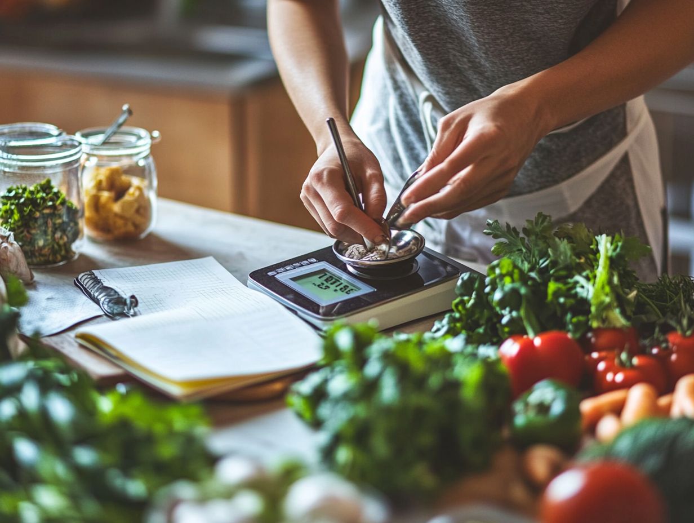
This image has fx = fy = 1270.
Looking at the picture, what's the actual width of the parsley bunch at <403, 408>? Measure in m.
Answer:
It measures about 0.17 m.
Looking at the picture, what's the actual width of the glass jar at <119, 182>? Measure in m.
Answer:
It measures about 0.09 m.
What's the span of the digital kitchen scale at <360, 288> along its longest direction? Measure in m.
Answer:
Best guess, 0.21 m.
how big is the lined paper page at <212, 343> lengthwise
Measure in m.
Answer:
It comes to about 0.22 m.
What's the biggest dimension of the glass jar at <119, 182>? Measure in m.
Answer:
Approximately 0.13 m.
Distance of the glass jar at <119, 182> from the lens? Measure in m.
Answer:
1.49 m or so.
